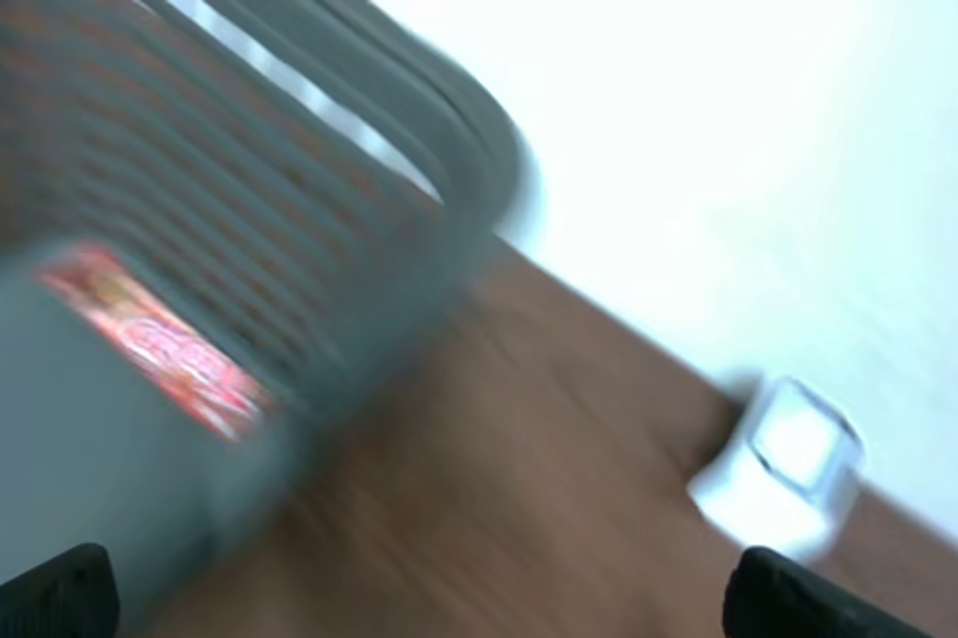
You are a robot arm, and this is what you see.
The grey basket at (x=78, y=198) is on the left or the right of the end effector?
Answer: left
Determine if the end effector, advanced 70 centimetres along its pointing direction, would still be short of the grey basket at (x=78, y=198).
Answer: No.
